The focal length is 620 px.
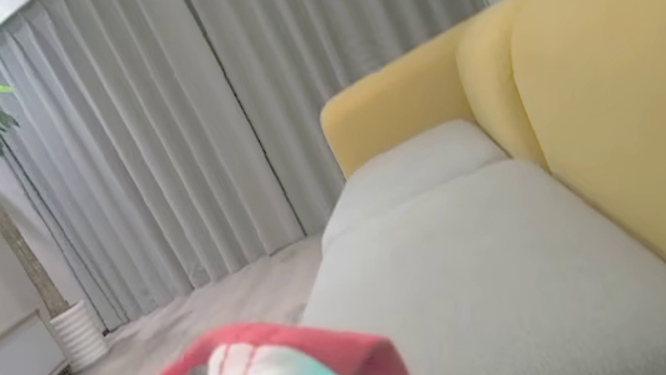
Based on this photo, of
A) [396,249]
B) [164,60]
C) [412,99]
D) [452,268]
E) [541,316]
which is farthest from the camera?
[164,60]

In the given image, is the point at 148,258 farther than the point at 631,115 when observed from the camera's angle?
Yes

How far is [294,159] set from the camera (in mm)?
4080

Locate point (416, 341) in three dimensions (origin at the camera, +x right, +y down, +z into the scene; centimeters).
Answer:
(11.3, 20.6, 83.5)

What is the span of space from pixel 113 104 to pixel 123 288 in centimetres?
126.3

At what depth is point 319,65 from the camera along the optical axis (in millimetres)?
3989

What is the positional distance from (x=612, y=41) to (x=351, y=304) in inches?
21.16

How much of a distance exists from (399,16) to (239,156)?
122.2cm

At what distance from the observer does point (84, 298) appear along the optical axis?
418.0 centimetres

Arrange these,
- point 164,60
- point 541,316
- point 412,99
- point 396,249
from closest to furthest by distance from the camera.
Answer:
point 541,316 → point 396,249 → point 412,99 → point 164,60

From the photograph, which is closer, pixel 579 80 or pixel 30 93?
pixel 579 80

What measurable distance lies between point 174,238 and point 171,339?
3.791ft

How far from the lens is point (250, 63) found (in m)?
3.988

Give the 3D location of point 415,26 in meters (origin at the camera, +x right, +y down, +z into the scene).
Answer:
(0.443, -0.887, 3.942)

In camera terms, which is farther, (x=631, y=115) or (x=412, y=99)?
(x=412, y=99)

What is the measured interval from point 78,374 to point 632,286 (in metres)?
3.409

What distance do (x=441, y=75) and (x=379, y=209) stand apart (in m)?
1.249

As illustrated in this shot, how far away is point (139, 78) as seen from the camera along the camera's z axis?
4.003 metres

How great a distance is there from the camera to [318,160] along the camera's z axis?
407.2 centimetres

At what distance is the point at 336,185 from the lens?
13.363 ft

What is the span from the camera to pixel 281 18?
3.942 metres

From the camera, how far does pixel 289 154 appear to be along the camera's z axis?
13.375ft

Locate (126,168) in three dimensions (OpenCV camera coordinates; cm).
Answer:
(-137.4, -14.9, 408.9)
